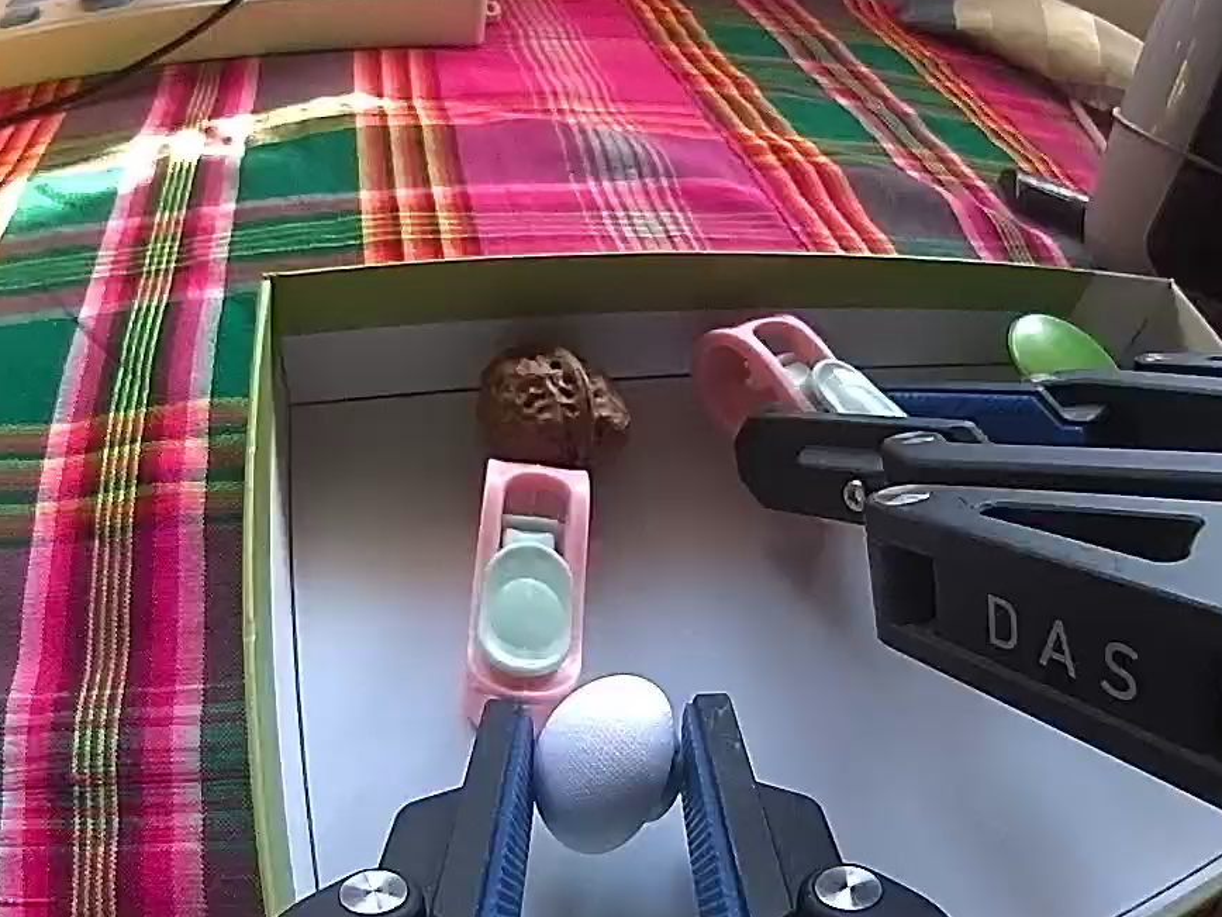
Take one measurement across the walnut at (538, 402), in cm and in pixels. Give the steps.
Real span ~ 2.8 cm
Opposite edges: (477, 395), (628, 413)
Apparent span = sqrt((628 - 477)**2 + (413 - 395)**2) = 152 px
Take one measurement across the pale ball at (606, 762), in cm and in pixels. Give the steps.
Real span ~ 2.4 cm
Opposite edges: (599, 677), (615, 850)
Apparent span = sqrt((615 - 599)**2 + (850 - 677)**2) = 174 px
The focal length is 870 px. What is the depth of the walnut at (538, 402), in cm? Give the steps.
Depth = focal length * real span / apparent span = 870 * 2.8 / 152 = 16.0 cm
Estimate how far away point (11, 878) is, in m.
0.109
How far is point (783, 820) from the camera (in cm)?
9.1
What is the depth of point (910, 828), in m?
0.138
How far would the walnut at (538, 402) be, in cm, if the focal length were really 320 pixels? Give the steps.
Depth = focal length * real span / apparent span = 320 * 2.8 / 152 = 5.9 cm
